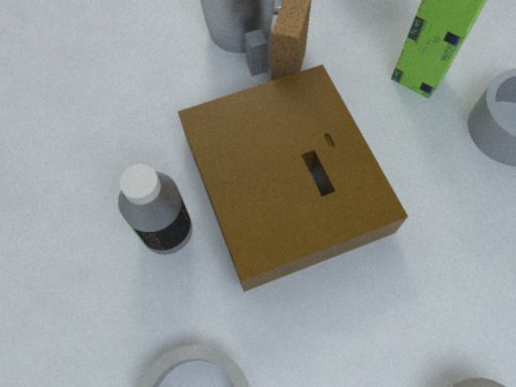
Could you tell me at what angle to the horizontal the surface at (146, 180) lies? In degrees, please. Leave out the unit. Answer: 0
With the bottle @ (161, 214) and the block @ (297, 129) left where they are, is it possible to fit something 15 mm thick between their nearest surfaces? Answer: yes
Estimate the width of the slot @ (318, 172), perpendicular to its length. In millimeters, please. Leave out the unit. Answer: 14
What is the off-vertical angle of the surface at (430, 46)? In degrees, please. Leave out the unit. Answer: 0
